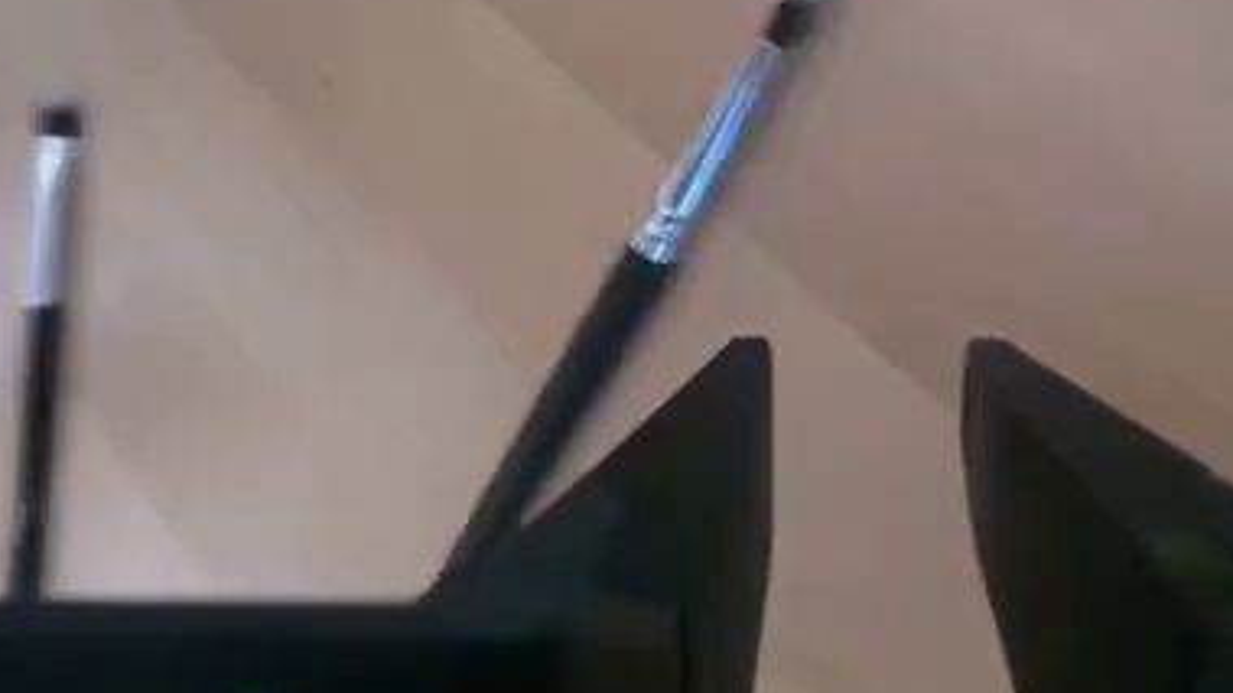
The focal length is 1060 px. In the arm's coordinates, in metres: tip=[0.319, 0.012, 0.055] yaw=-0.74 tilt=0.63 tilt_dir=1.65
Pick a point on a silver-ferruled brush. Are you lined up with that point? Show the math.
Silver-ferruled brush: pixel (684, 196)
Spot straight below the gripper: (1017, 370)
Gap right in the image ≈ -0.055 m
Gap up in the image ≈ 0.027 m
Image right, in the arm's axes = (cos(yaw), sin(yaw)) = (cos(-0.74), sin(-0.74)) = (0.738, -0.674)
Image up, in the arm's axes = (-sin(yaw), cos(yaw)) = (0.674, 0.738)
Move = gap right × image right + gap up × image up = -0.055 × (0.738, -0.674) + 0.027 × (0.674, 0.738) = (-0.022, 0.057) m
Target = tip + move = (0.319, 0.012) + (-0.022, 0.057) = (0.297, 0.069) m
Length of the move = √((-0.022)² + 0.057²) = 0.061 m
Lined up (within 0.02 m)? 0.061 ≥ 0.02, so no
